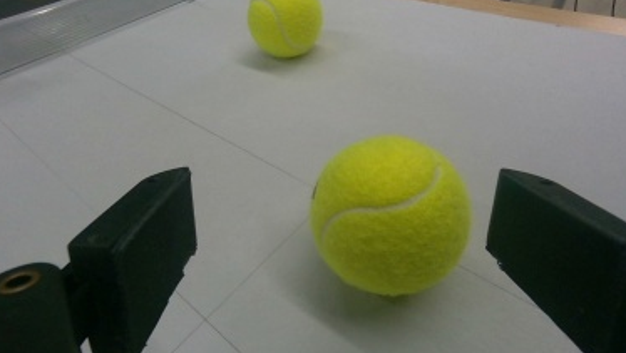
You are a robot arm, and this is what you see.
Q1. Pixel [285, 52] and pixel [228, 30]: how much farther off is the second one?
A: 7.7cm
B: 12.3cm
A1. A: 7.7cm

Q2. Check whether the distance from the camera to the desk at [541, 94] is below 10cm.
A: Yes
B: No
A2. B: No

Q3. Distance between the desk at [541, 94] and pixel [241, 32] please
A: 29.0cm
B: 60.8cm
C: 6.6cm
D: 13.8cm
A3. A: 29.0cm

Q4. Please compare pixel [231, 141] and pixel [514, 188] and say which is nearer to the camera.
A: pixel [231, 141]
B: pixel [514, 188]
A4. B: pixel [514, 188]

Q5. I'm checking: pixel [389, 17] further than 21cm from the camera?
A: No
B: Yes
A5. B: Yes

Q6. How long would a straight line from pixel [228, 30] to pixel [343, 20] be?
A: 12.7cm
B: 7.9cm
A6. A: 12.7cm

